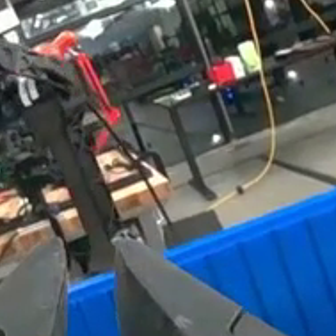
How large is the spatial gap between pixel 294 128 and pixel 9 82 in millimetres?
4686

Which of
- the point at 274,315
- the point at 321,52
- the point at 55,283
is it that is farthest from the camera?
the point at 321,52

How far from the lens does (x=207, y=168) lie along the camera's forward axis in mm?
4990

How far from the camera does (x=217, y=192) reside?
4419 mm

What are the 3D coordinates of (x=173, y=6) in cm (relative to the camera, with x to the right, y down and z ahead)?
(2.7, -137.8, 502.5)

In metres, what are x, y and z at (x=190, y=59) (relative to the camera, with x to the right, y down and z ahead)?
(0.173, -0.922, 5.052)

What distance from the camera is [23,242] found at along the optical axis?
1724 mm

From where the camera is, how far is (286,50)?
462.7 centimetres

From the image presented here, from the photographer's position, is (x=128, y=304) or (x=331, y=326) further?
(x=331, y=326)

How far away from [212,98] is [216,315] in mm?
4738

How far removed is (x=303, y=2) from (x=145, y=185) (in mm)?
3686

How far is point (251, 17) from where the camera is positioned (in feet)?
16.444

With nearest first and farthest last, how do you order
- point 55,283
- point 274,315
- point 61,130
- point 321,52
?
1. point 55,283
2. point 274,315
3. point 61,130
4. point 321,52

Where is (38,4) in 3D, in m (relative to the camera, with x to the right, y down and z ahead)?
(-1.136, -1.440, 4.960)

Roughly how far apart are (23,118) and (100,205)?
152mm

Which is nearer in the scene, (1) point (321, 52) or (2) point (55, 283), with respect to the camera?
(2) point (55, 283)

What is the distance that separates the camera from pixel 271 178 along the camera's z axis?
4.335 m

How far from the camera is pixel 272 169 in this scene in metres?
4.528

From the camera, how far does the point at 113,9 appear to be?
16.402 ft

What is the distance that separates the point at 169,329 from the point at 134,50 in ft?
16.607

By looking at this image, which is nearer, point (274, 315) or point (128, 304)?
point (128, 304)

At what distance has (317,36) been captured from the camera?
16.748ft

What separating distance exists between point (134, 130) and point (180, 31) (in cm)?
93.5
